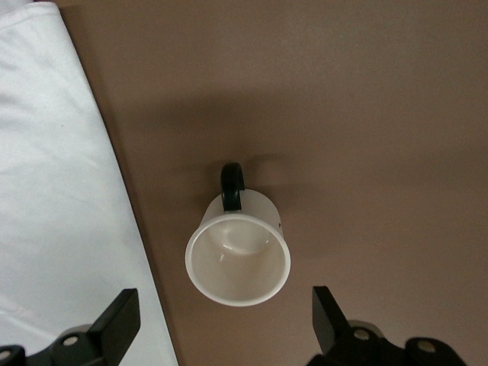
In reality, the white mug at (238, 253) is 9 cm wide.
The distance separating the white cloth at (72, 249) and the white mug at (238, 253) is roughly 21 cm.
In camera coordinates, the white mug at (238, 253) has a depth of 36 cm.
